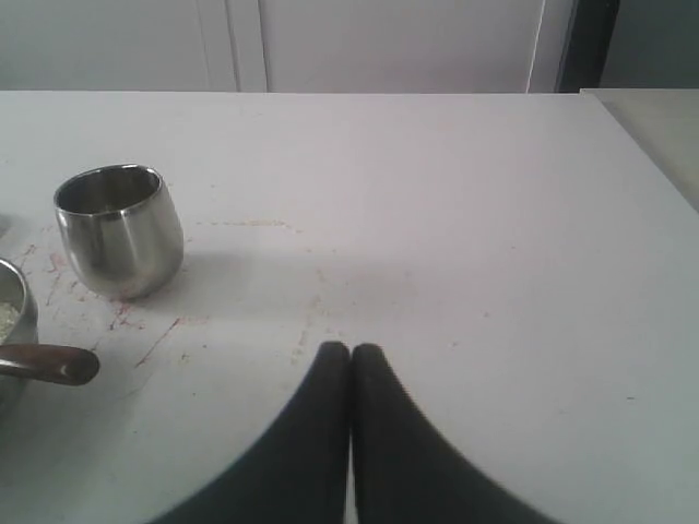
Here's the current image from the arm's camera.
<question>I'd like the distance from the camera to pixel (653, 276). Answer in a sentence.</question>
<answer>It's roughly 41.4 cm from the lens.</answer>
<question>distance camera pixel (230, 123)
Tell me briefly.</question>
<answer>Looks like 66.1 cm.</answer>
<question>Does pixel (286, 334) lie farther from the camera than pixel (145, 79)? Yes or no?</question>
<answer>no</answer>
<question>Is pixel (535, 292) nearer than 89 cm to the camera or not? Yes or no?</question>
<answer>yes</answer>
<question>Pixel (229, 261) is how far from the camera? Answer in a sentence.</question>
<answer>Pixel (229, 261) sits about 43.5 cm away.</answer>
<question>Tell me how far into the scene pixel (543, 116) sits, measured from the camera. Answer in a sentence.</question>
<answer>It's about 67.3 cm away.</answer>
